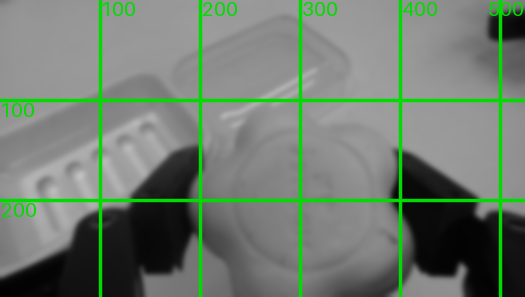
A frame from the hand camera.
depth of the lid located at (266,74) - 0.33 m
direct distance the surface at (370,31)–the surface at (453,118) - 0.16 m
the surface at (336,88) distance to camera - 0.32 m
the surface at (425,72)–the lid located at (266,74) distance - 0.19 m
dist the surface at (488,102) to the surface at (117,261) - 0.39 m
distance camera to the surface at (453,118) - 0.29 m
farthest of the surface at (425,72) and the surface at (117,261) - the surface at (425,72)
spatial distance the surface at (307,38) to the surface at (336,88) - 0.09 m
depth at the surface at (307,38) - 0.36 m
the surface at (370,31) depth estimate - 0.37 m
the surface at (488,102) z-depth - 0.30 m
